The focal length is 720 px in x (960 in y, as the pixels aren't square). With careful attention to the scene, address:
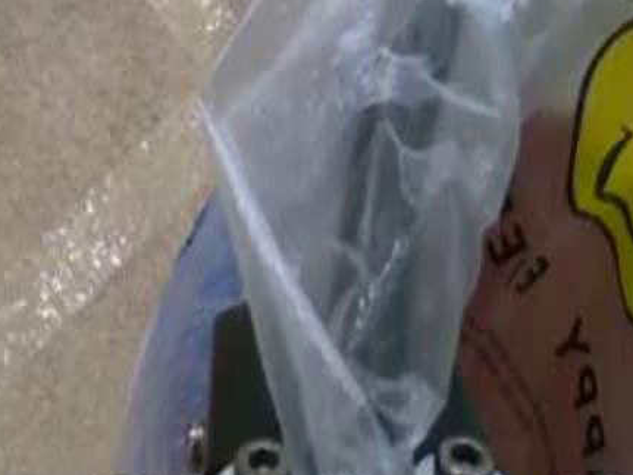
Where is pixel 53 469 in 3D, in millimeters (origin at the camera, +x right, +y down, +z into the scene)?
(-142, 94, 373)

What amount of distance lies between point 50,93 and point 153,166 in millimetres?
75

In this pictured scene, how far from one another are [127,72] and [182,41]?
0.042m

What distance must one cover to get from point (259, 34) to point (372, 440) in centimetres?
5.3

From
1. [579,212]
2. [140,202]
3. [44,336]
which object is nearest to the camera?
[579,212]

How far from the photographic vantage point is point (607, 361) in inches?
8.47

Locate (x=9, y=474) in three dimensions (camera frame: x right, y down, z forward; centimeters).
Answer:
(-16.5, 9.5, 36.7)

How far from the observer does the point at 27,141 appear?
0.433 metres

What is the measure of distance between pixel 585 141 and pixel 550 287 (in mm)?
32

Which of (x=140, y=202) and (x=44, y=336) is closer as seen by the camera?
(x=44, y=336)

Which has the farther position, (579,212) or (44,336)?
(44,336)

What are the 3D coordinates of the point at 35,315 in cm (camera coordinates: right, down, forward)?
(-16.1, 3.4, 39.9)

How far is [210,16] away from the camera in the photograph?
0.498 metres

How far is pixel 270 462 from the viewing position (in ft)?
0.327

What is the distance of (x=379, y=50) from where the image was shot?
114mm

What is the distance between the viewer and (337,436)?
0.096m

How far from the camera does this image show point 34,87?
44.7cm

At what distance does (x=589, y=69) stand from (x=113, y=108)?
1.108 ft

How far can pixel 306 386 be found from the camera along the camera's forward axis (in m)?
0.098

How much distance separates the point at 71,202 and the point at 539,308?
0.307 metres

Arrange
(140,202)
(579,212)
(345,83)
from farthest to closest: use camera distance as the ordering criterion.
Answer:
(140,202)
(579,212)
(345,83)

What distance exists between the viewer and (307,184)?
110 millimetres
